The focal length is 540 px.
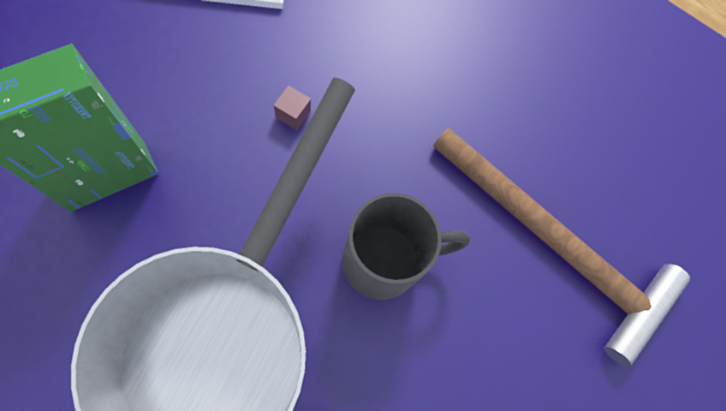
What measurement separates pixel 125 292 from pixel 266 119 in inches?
8.94

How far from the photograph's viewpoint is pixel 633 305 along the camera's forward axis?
518mm

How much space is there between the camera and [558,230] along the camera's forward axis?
531 millimetres

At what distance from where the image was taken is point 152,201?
529 millimetres

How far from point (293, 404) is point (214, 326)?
0.444 ft

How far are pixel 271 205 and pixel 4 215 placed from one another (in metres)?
0.281

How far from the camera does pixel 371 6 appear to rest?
24.41 inches

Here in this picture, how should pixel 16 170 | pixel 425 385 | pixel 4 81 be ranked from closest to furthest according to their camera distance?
1. pixel 4 81
2. pixel 16 170
3. pixel 425 385

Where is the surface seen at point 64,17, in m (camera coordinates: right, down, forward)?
(-0.323, -0.203, 0.580)

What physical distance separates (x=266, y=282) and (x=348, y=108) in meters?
0.217

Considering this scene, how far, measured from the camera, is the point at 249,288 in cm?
50.9

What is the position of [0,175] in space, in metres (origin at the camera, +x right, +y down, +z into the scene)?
(-0.354, -0.030, 0.523)

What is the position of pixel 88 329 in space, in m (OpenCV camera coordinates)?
(-0.207, 0.094, 0.405)

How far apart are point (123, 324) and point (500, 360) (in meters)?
0.346

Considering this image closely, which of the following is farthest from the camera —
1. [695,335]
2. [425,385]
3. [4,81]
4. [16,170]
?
[695,335]

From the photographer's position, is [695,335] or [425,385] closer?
[425,385]

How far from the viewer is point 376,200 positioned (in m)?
0.448

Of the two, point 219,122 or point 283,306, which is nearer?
point 283,306

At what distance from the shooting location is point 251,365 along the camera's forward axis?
0.488 meters

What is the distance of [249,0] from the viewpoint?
1.953ft

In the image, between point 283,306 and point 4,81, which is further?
point 283,306

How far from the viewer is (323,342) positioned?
504 mm

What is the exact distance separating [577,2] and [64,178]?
1.943ft
